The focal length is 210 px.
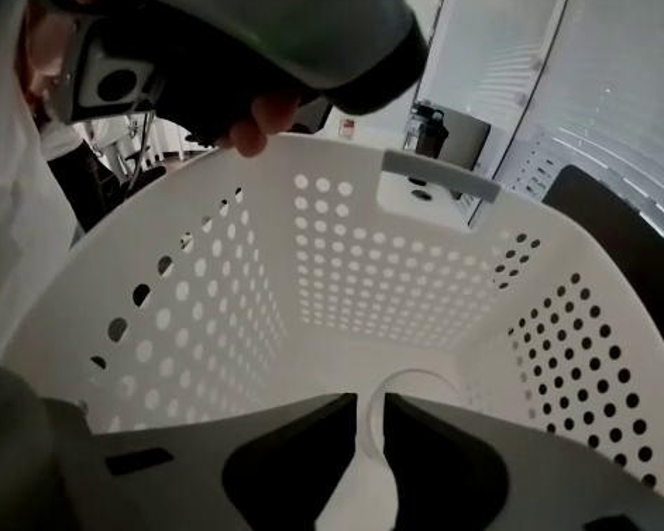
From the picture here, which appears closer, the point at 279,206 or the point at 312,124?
the point at 279,206

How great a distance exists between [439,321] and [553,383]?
124 mm

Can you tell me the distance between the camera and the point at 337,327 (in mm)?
251

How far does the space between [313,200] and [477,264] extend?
137 mm

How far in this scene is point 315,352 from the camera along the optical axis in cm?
24.6

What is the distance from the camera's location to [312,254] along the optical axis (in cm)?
18.7

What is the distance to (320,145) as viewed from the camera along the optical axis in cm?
12.9

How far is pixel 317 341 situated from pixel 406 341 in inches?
4.34

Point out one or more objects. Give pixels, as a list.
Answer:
- white cup (426,383)

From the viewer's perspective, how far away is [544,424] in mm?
83

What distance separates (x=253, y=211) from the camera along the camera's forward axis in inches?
6.40

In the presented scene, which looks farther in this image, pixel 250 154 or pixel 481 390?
pixel 481 390

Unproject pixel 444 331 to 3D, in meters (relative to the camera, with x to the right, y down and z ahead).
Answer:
(0.126, 0.074, 0.209)

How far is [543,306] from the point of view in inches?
4.73

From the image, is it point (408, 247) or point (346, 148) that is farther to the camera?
point (408, 247)

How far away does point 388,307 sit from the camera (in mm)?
207

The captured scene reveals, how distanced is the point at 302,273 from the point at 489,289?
176 mm

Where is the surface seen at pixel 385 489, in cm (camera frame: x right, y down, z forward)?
(4.5, 23.0, 14.5)
